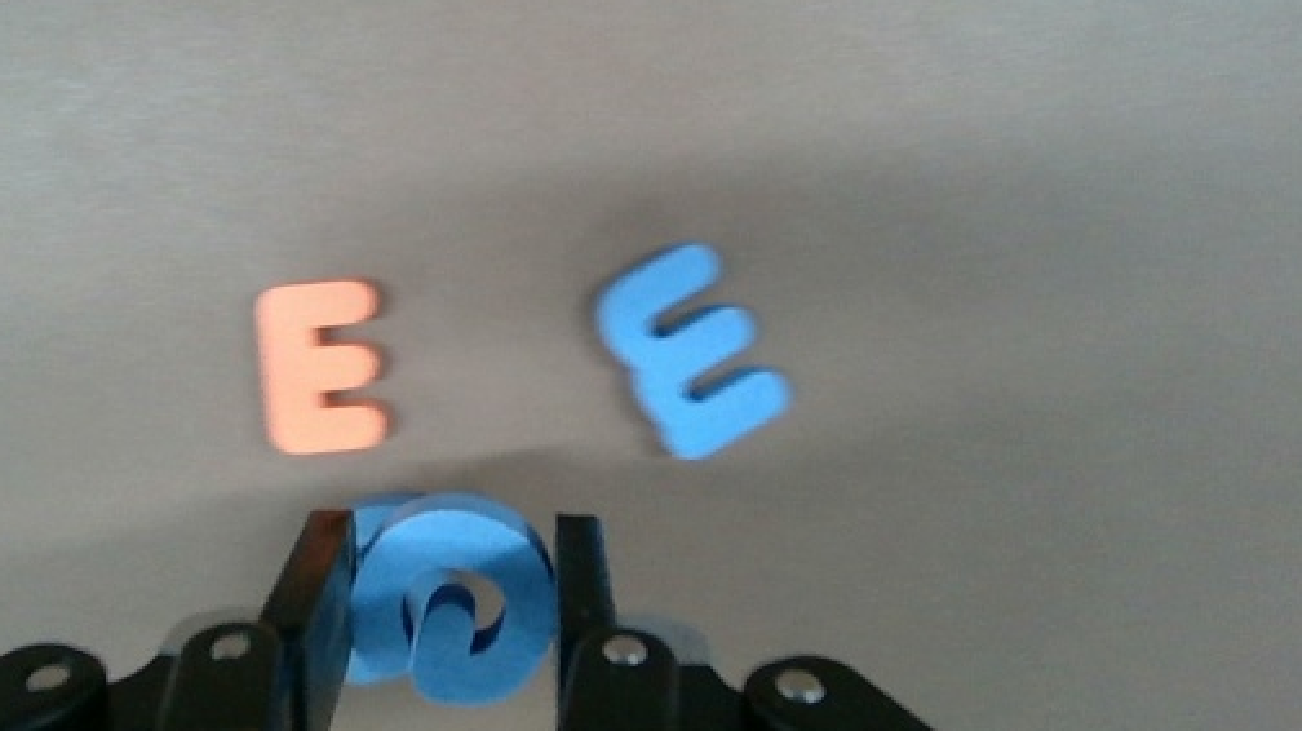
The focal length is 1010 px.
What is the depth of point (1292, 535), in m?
0.202
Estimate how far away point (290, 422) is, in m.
0.186
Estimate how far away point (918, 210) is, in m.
0.196
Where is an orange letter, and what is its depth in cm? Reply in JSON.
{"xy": [303, 368], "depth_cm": 18.6}
